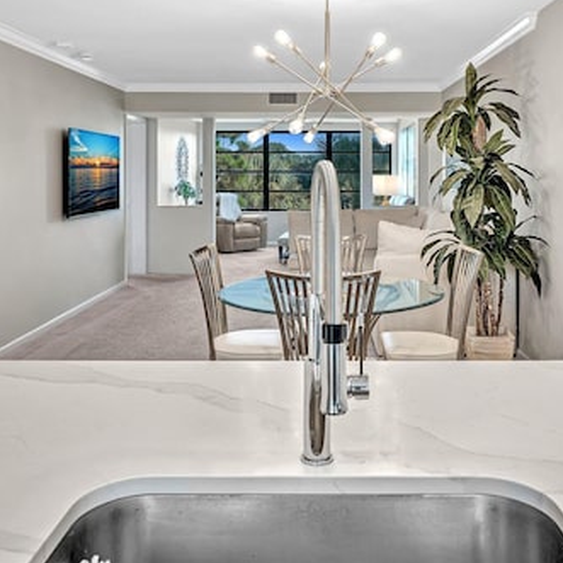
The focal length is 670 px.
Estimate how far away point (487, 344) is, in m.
4.348
